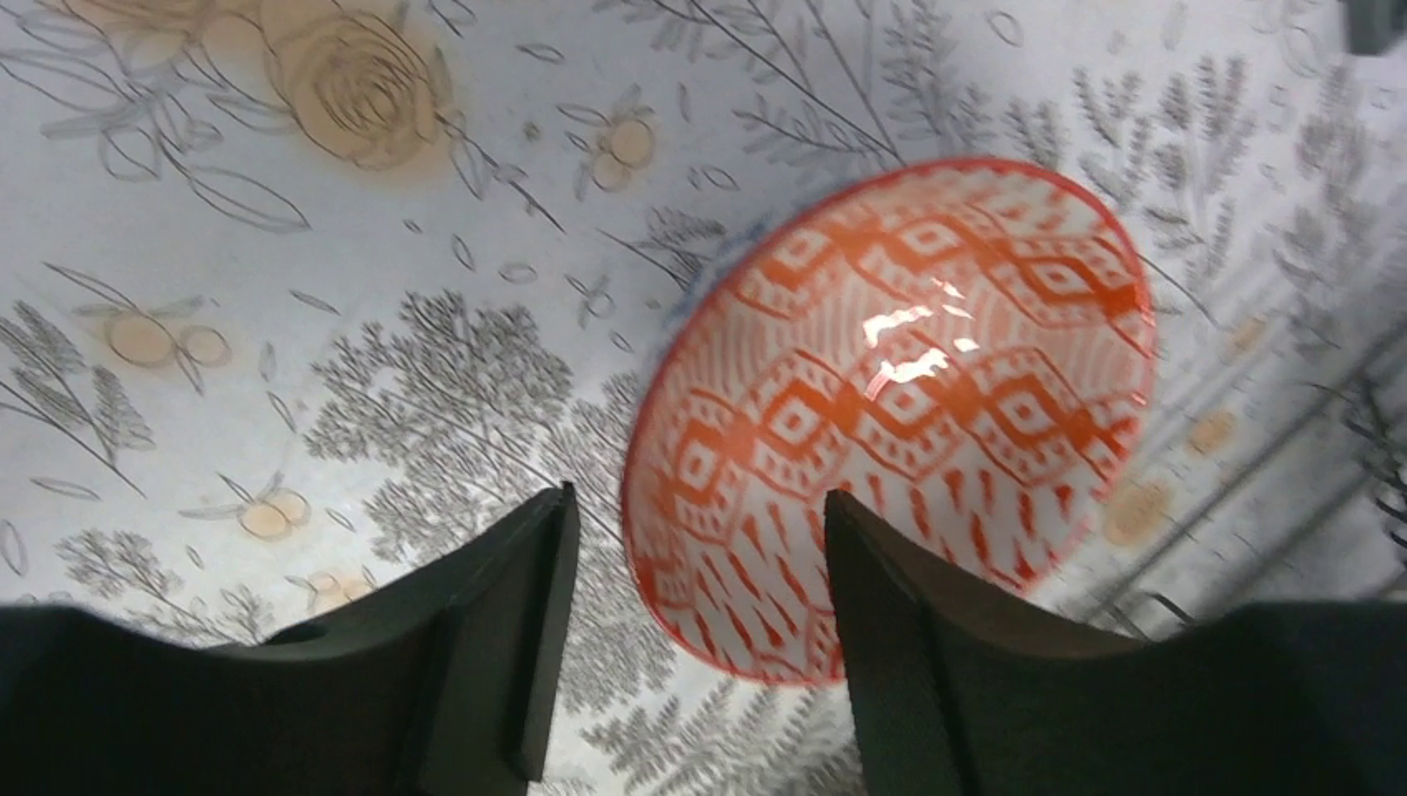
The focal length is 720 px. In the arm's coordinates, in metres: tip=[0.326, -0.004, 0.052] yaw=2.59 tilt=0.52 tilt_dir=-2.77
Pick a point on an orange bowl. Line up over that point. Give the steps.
Orange bowl: at (906, 364)
Where the gripper would land: (673, 455)
Offset right in the image ≈ 0.067 m
Offset up in the image ≈ 0.009 m
Image right, in the arm's axes = (cos(yaw), sin(yaw)) = (cos(2.59), sin(2.59)) = (-0.852, 0.524)
Image up, in the arm's axes = (-sin(yaw), cos(yaw)) = (-0.524, -0.852)
Move = offset right × image right + offset up × image up = 0.067 × (-0.852, 0.524) + 0.009 × (-0.524, -0.852) = (-0.062, 0.027) m
Target = tip + move = (0.326, -0.004) + (-0.062, 0.027) = (0.264, 0.023) m
Distance to move = √((-0.062)² + 0.027²) = 0.068 m
Lined up already (within 0.02 m)? 0.068 ≥ 0.02, so no
